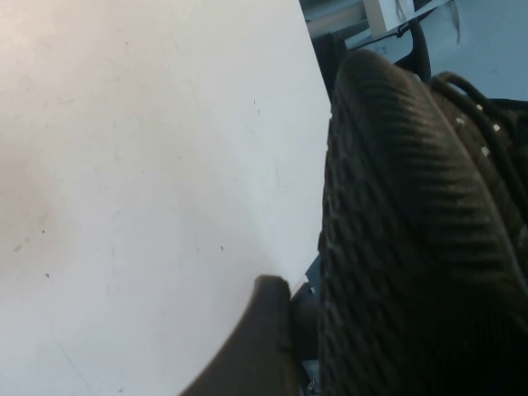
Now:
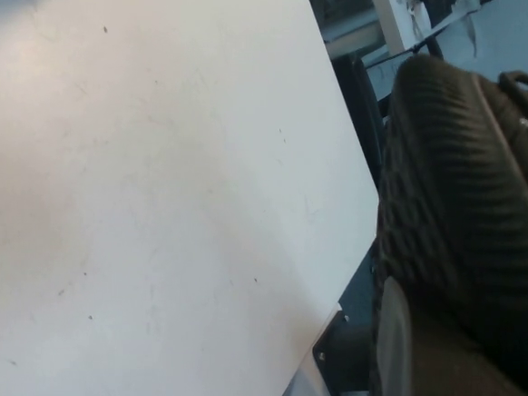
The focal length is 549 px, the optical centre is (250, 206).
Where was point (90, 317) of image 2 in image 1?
[47, 275]
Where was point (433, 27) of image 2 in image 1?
[416, 10]
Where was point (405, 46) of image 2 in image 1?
[388, 29]
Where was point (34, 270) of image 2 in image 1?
out of view
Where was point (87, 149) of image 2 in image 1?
[51, 106]
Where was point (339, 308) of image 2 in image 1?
[306, 280]
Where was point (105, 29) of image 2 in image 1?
out of view
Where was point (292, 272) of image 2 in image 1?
[259, 243]
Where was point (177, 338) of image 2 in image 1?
[138, 300]
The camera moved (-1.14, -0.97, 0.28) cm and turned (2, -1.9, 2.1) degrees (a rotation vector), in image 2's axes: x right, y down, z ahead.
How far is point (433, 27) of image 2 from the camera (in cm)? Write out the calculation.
Same point in image 1: (416, 10)
Lens distortion: small
With the camera's turn undone = (416, 10) rotated by (-2, 1.9, -2.1) degrees = (427, 23)
Shift in x = 427 − 433 = -6 px, too small to triangulate
Depth ≈ 129.1 cm
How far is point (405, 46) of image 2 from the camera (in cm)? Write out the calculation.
Same point in image 1: (388, 29)
Lens distortion: small
With the camera's turn undone = (388, 29) rotated by (-2, 1.9, -2.1) degrees = (400, 43)
Shift in x = 400 − 405 = -5 px, too small to triangulate
Depth ≈ 108.9 cm
